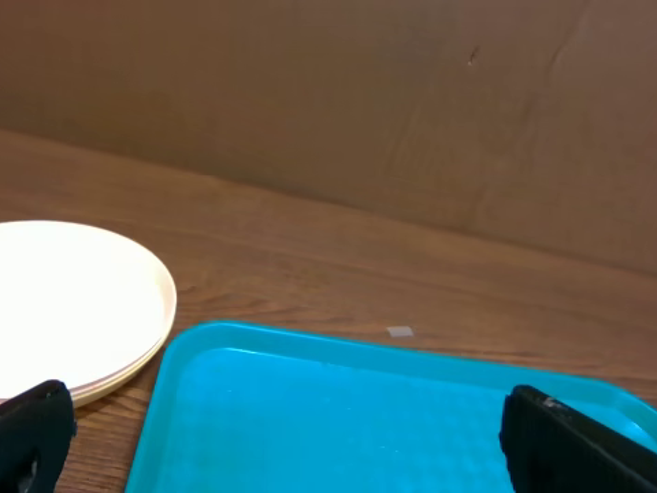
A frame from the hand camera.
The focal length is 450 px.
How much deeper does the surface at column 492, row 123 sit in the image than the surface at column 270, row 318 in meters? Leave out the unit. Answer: 0.210
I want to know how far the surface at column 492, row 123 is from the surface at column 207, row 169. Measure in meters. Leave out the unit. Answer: 0.379
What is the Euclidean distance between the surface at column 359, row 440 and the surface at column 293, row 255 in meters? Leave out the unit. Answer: 0.225
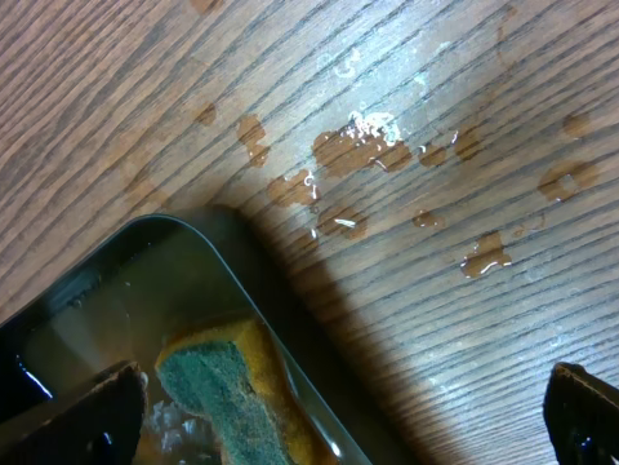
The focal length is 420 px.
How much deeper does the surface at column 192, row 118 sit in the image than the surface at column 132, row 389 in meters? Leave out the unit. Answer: 0.092
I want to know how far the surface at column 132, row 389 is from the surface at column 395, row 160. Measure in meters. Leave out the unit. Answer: 0.121
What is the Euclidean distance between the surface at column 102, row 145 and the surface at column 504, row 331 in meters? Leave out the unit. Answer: 0.202
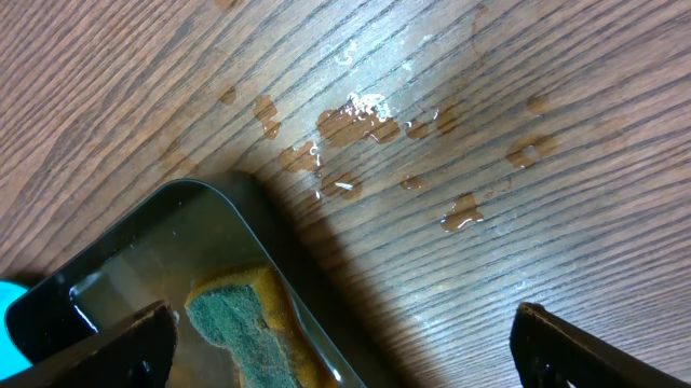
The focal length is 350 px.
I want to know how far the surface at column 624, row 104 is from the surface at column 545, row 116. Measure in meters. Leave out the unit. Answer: 0.030
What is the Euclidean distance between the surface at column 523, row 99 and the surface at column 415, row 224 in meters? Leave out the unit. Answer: 0.076
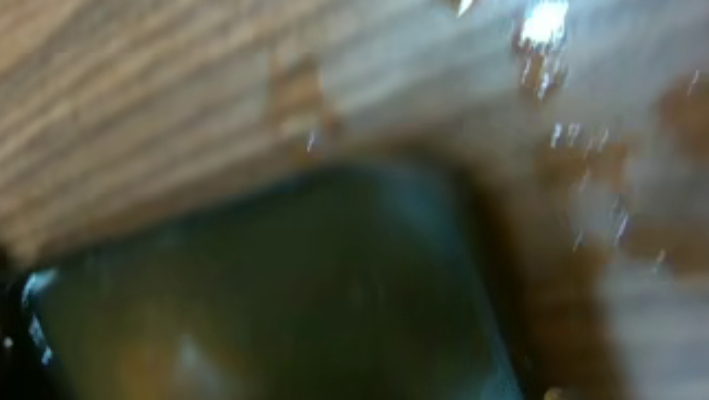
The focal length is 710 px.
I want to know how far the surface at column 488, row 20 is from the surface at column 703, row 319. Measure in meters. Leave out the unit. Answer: 0.083
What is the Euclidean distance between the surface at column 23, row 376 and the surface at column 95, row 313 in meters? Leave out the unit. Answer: 0.038
